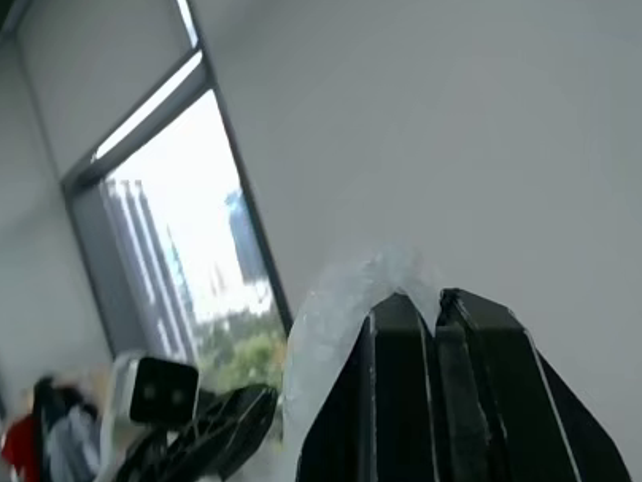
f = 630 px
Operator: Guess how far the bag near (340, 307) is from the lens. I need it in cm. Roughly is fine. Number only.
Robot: 11
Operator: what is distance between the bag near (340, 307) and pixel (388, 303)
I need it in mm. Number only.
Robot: 24
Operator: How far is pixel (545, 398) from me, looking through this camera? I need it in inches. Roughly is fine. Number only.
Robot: 3
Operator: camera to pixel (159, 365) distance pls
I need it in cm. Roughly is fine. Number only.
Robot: 33
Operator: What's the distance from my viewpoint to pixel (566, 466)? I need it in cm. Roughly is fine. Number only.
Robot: 6
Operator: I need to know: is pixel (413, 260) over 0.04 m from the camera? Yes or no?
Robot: Yes.
